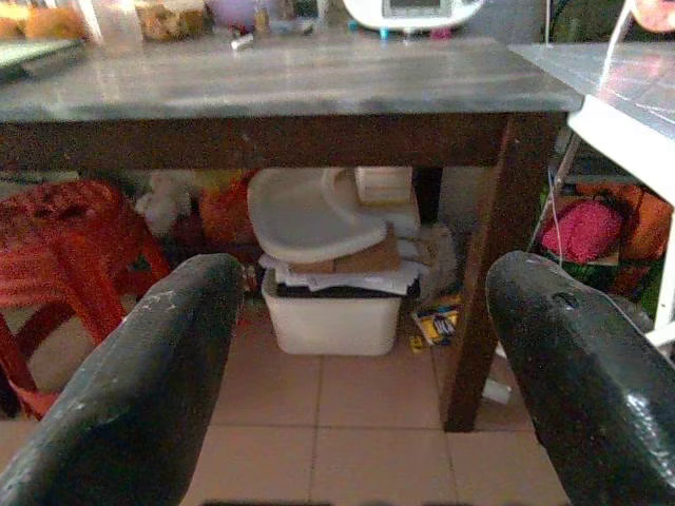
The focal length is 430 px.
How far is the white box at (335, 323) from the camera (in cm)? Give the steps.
Actual span: about 30.3 cm
Edges: (269, 309), (394, 336)
Apparent span = sqrt((394 - 269)^2 + (336 - 309)^2) = 128 px
Depth = focal length * actual span / apparent span = 430 * 30.3 / 128 = 101.8 cm
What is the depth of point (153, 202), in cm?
108.6
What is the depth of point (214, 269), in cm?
8.9
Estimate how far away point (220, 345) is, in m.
0.086
